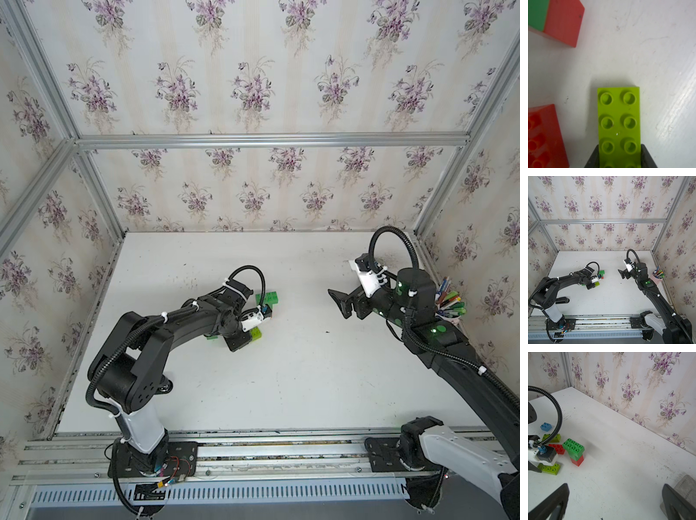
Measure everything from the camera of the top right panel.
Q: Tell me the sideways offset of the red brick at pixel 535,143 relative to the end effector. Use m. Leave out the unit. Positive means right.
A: -0.070
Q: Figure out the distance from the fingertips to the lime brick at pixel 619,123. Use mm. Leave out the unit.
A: 29
